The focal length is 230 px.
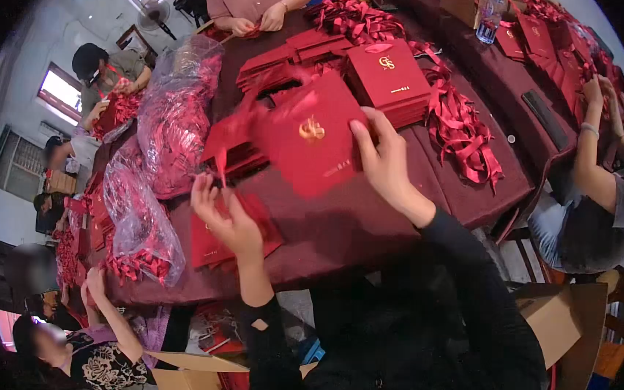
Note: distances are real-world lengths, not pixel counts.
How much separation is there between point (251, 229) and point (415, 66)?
17.85 inches

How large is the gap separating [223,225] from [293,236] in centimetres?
19.1

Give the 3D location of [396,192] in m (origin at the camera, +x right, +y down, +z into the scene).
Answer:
(0.109, -0.004, 0.276)

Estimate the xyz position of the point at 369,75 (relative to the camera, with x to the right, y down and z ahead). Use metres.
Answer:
(0.111, -0.235, 0.387)

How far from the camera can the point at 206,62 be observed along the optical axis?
599mm

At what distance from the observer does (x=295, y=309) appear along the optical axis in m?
1.080

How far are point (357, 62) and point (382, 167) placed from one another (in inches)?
10.28

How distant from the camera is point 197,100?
21.44 inches

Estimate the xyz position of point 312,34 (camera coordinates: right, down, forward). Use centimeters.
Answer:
(-0.1, -52.3, 59.4)

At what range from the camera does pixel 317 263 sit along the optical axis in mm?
438

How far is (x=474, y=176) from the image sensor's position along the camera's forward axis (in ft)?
1.195

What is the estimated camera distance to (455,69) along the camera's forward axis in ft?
1.481

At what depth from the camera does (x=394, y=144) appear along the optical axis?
263 millimetres

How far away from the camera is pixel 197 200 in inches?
10.69

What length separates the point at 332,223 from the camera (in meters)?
0.435
